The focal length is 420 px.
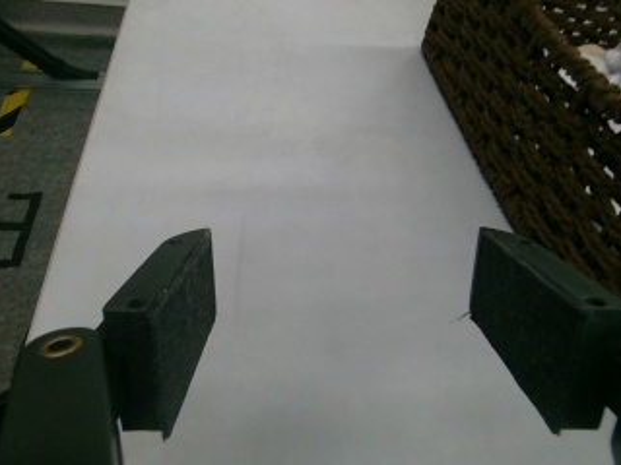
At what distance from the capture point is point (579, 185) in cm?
17.1

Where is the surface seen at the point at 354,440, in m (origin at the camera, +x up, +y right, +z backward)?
(-0.070, 0.015, -0.141)

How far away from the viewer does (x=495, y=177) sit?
219 millimetres

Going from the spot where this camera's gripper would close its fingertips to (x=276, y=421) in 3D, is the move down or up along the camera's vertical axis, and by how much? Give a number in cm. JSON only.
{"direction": "down", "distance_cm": 5.6}

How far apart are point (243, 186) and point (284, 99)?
0.074 m

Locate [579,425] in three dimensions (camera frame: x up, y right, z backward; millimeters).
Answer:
(-33, 46, -73)

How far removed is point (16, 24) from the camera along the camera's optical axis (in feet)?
4.238

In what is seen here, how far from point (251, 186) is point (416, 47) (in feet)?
0.610

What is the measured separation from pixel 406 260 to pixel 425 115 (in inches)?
4.39

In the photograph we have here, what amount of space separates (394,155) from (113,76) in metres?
0.167

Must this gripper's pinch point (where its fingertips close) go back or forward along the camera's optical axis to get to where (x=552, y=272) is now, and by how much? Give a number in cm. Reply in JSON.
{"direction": "back", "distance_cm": 3.3}

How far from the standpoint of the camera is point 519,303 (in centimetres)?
8.5

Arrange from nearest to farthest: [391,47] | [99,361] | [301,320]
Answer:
[99,361] < [301,320] < [391,47]

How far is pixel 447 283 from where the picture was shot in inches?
7.26

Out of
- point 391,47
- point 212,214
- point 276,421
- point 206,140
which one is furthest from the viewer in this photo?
point 391,47

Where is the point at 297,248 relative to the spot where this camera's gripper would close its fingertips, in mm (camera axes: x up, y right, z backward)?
(0, -13, -71)

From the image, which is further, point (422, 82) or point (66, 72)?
point (66, 72)

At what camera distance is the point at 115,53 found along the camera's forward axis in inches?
10.02

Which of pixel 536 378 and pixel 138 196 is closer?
pixel 536 378

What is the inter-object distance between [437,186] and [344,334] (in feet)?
0.330

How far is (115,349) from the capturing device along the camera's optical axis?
0.067 metres

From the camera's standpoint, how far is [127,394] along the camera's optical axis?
6.9cm

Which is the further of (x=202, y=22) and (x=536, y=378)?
(x=202, y=22)

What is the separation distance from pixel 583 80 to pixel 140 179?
193 millimetres

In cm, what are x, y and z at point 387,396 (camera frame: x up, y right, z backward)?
(-5.9, 2.7, -15.1)

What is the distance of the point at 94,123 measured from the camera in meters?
0.215

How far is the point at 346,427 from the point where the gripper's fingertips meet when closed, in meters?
0.066
